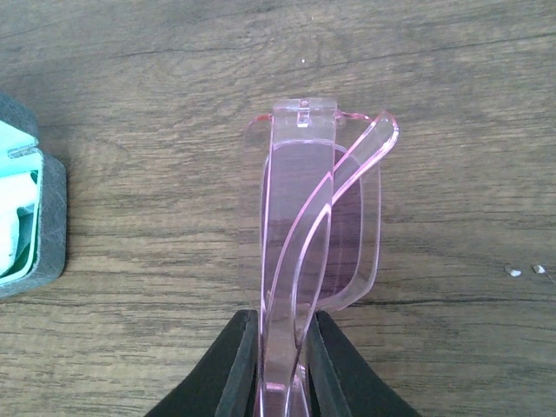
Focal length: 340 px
Q1. The grey case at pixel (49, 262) left of the gripper?
Options: No | Yes
A1. Yes

Q2. How much reach is still needed along the approach axis to get level with the grey case?
Options: 0.146 m | 0.052 m | 0.104 m | 0.073 m
A2. 0.052 m

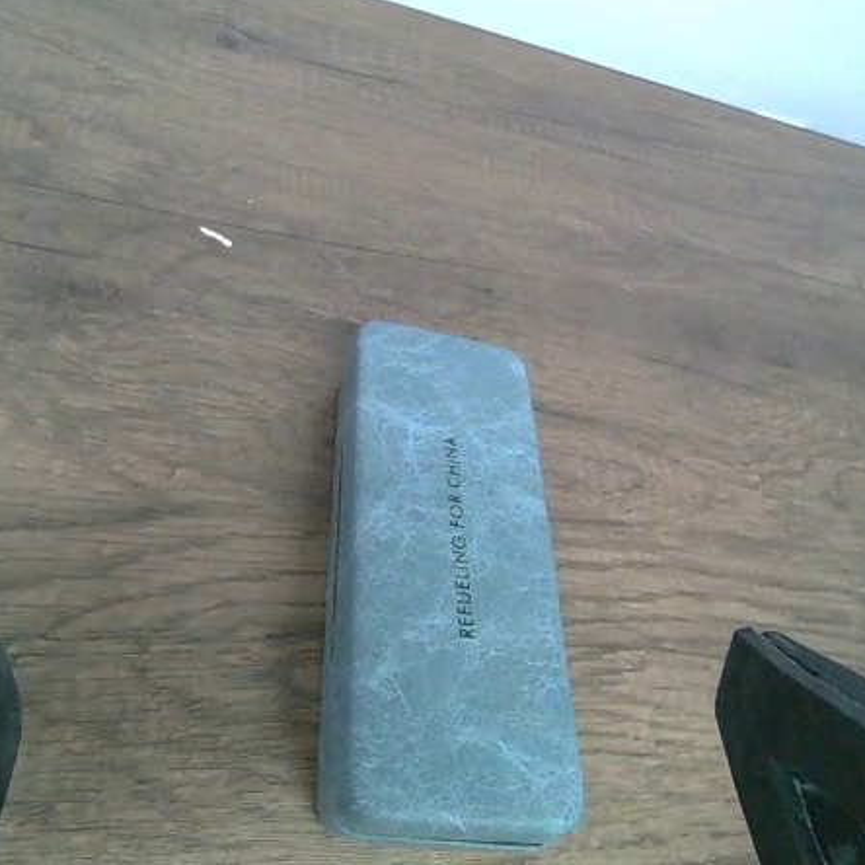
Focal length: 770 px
Q3. The grey case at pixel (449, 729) left of the gripper?
Options: No | Yes
A3. No

Q4. How much reach is still needed along the approach axis to get level with the grey case?
Options: 0.072 m | 0.108 m
A4. 0.072 m

